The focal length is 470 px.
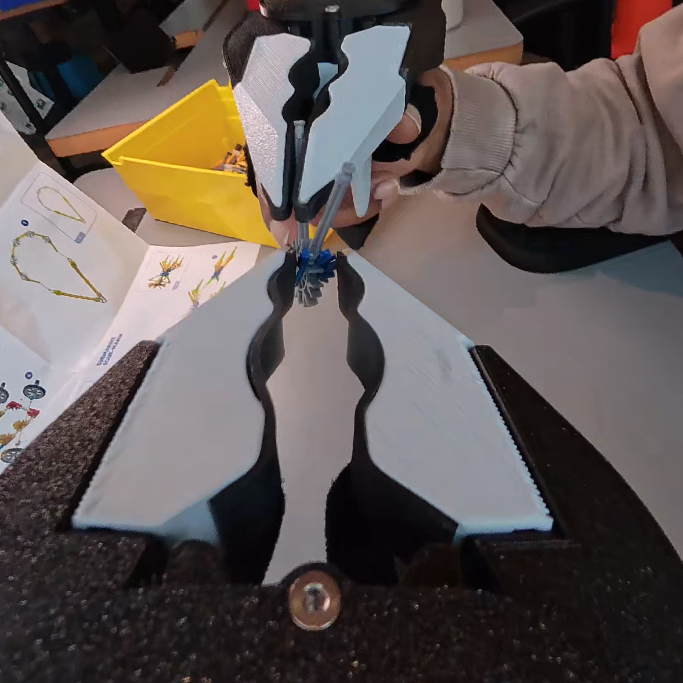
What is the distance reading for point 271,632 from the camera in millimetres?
52

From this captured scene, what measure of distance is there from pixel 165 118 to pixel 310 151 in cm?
56.2

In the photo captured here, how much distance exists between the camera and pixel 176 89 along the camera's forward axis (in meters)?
0.766

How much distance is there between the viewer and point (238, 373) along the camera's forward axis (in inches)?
3.49

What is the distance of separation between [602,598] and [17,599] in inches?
2.75

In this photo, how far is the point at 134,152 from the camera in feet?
1.867

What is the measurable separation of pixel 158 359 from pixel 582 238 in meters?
0.421

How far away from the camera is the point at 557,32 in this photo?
0.919 metres

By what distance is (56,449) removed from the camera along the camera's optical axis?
2.90 inches

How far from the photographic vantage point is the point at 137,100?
2.524ft

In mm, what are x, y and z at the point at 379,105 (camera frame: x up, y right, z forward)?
(79, 12, 149)

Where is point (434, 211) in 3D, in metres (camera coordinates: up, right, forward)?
(0.147, 0.102, 0.512)

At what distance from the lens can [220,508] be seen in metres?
0.068

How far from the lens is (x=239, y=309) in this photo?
0.106 metres

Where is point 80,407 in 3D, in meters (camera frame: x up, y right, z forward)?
(-0.011, -0.045, 0.081)
